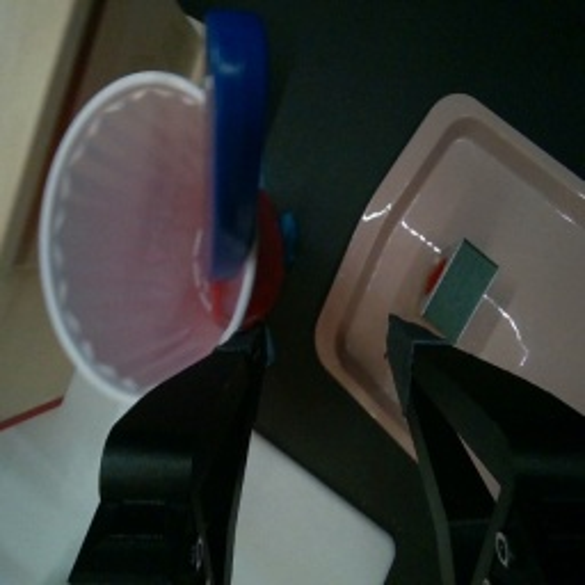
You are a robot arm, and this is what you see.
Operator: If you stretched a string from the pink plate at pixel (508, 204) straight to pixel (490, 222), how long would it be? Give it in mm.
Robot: 16 mm
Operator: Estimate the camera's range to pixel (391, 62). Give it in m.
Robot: 0.276 m
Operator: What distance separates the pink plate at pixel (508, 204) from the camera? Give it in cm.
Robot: 26.3 cm
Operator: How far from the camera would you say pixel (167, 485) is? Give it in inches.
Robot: 2.8 in
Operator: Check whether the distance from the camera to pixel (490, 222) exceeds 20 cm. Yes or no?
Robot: yes
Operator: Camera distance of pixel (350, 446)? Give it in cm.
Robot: 27.8 cm
